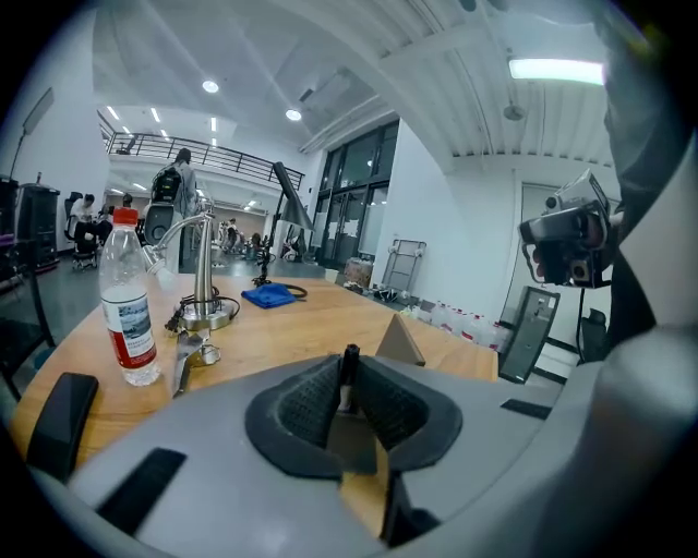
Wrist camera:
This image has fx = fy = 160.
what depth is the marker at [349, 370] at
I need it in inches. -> 4.0 inches
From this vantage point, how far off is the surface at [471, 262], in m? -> 1.987 meters
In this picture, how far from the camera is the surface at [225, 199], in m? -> 4.049 meters
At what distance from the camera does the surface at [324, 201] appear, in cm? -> 495.9 centimeters
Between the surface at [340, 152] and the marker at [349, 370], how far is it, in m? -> 5.883 meters
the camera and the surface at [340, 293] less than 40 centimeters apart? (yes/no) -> no
